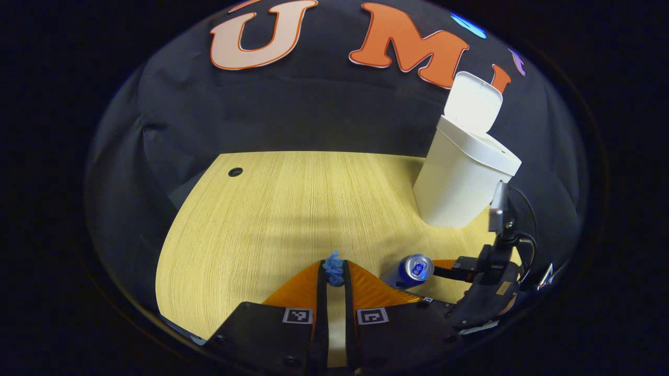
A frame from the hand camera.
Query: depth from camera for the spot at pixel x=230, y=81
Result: about 30 cm
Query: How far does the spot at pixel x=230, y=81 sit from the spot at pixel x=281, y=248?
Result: about 53 cm
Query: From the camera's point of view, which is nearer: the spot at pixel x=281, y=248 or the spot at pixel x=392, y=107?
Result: the spot at pixel x=281, y=248
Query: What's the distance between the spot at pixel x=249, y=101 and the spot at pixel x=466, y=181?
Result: about 61 cm
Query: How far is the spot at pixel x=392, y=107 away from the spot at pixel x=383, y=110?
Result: about 3 cm
